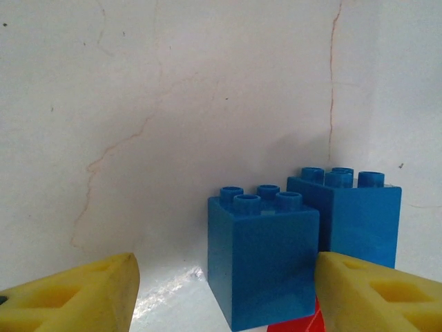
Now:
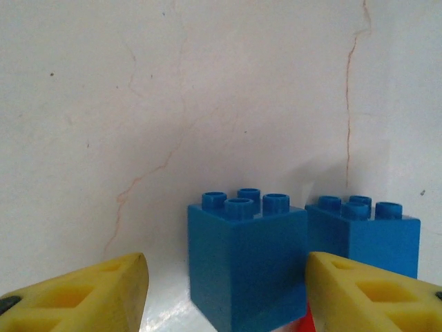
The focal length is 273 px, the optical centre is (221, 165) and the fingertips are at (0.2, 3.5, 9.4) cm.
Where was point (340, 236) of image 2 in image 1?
[323, 204]
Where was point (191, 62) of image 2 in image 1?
[168, 20]
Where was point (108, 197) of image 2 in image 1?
[77, 167]
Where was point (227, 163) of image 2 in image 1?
[206, 133]
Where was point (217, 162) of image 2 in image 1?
[195, 131]
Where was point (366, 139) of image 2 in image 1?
[349, 110]
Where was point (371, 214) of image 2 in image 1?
[353, 183]
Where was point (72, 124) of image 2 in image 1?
[31, 85]
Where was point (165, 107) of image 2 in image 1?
[139, 69]
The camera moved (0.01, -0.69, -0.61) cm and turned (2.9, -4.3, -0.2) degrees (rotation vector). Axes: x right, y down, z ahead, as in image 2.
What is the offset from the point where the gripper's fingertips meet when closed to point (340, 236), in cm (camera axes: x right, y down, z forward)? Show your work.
In image 1: (323, 204)
Lens distortion: small
With the camera's turn undone = (323, 204) rotated by (-2.9, 4.3, 0.2) degrees = (348, 220)
Parallax in y = 220 - 236 = -16 px
Pixels from centre = 220 - 165 = 55 px
Depth = (focal length * move down - pixels from centre * move ahead) / parallax = (273 * (-0.69) - 55 * (-0.61)) / (-16) = (-188.37 - (-33.55)) / (-16) = -154.82 / (-16) = 9.7 cm
Right of the camera = (x - centre x) * depth / focal length = (340 - 221) * 9.7 / 273 = 4.2 cm
Down from the camera = (y - centre y) * depth / focal length = (236 - 165) * 9.7 / 273 = 2.5 cm
Offset = (right, down, depth) - fingertips = (4.2, 2.5, 9.7) - (0.2, 3.5, 9.4) = (4.0, -1.0, 0.3) cm
Between the fingers? maybe
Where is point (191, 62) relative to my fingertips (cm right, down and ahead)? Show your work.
In image 1: (168, 20)
Lens distortion: small
With the camera's turn undone = (168, 20) rotated by (-2.9, 4.3, 0.2) degrees = (191, 39)
Parallax in y = 39 - 62 = -23 px
Pixels from centre = 39 - 165 = -126 px
Depth = (focal length * move down - pixels from centre * move ahead) / parallax = (273 * (-0.69) - (-126) * (-0.61)) / (-23) = (-188.37 - 76.86) / (-23) = -265.23 / (-23) = 11.5 cm
Right of the camera = (x - centre x) * depth / focal length = (191 - 221) * 11.5 / 273 = -1.3 cm
Down from the camera = (y - centre y) * depth / focal length = (62 - 165) * 11.5 / 273 = -4.3 cm
Offset = (right, down, depth) - fingertips = (-1.3, -4.3, 11.5) - (0.2, 3.5, 9.4) = (-1.5, -7.8, 2.1) cm
Between the fingers? no
